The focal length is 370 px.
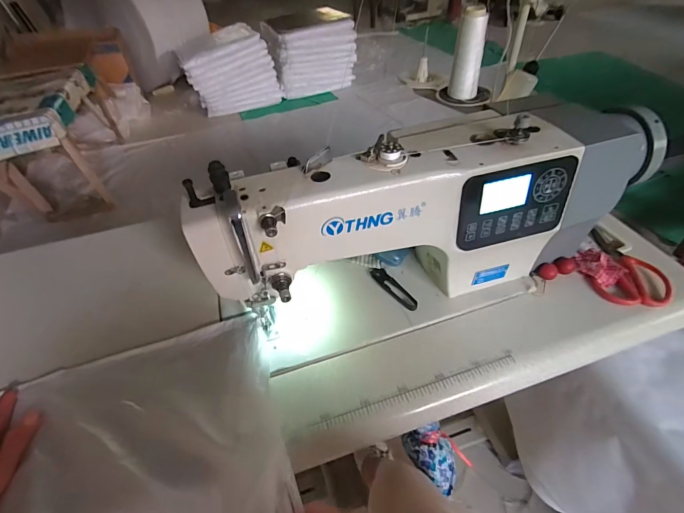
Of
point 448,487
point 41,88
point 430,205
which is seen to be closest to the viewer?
point 430,205

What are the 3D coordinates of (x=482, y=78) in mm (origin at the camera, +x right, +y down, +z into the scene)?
(352, -447, 921)

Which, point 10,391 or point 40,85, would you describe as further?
point 40,85

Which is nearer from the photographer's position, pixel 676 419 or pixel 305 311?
pixel 305 311

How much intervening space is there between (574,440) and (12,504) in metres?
0.888

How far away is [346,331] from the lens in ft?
1.790

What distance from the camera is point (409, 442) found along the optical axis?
64.3 centimetres

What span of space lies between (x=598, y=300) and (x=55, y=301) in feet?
3.181

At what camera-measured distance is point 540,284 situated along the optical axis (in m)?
0.565

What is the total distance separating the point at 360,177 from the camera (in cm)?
40.3

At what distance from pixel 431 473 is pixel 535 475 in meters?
0.439

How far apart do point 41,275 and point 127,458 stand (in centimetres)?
49.6

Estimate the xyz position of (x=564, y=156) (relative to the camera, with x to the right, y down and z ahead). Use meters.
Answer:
(0.258, -0.116, 0.425)

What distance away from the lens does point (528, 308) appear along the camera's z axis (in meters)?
0.543

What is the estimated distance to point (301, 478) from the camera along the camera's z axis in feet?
3.349

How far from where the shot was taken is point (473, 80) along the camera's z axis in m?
0.790

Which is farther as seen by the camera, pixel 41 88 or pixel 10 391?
pixel 41 88

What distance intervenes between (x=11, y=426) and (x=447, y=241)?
1.887ft

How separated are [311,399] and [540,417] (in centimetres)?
64.5

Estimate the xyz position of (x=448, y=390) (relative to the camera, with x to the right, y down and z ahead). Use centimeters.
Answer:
(13.4, 16.9, 46.1)

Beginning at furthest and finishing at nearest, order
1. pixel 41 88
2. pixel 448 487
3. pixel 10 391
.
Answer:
1. pixel 41 88
2. pixel 448 487
3. pixel 10 391

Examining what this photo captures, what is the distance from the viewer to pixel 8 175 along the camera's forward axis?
1.858 m

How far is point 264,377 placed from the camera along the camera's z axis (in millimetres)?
452
